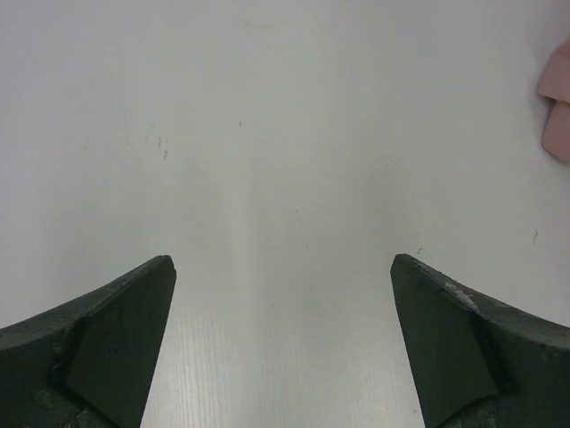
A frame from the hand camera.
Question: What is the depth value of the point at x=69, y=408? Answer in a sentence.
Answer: Its depth is about 76 mm.

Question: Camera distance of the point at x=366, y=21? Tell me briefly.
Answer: 493 mm from the camera.

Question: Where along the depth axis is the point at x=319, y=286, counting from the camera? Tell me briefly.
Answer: Around 400 mm.

